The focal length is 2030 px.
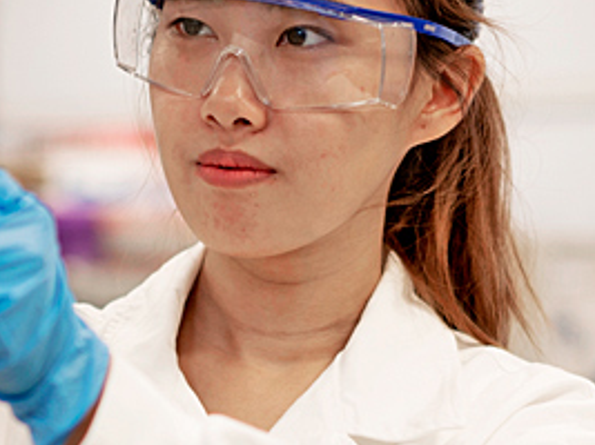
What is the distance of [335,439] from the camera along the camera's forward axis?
149cm

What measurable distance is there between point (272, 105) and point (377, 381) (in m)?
0.23

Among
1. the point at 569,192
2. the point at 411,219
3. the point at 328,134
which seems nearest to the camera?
the point at 328,134

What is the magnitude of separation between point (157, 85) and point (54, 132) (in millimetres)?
3829

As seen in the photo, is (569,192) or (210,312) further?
(569,192)

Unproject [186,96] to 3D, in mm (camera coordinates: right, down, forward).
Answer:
(-79, -90, 1447)

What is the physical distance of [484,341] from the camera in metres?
1.67

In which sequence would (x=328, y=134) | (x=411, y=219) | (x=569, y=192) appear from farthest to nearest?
(x=569, y=192) → (x=411, y=219) → (x=328, y=134)

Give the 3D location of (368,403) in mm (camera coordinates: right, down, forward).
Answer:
(52, 133, 1501)

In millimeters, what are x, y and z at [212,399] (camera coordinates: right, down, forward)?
(-66, 138, 1586)

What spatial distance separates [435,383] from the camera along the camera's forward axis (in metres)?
1.51

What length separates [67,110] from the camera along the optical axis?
17.1 feet

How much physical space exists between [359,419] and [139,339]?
0.66 feet

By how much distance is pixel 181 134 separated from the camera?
1.45 metres

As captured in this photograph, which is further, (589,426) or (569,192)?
(569,192)

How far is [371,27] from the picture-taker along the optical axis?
4.81ft

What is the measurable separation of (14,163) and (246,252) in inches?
105

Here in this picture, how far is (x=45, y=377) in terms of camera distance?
3.74ft

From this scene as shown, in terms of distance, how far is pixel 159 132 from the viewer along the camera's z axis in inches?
58.2

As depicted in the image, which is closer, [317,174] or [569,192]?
[317,174]

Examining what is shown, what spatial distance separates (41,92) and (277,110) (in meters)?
3.88

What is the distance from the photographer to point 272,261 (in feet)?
5.20
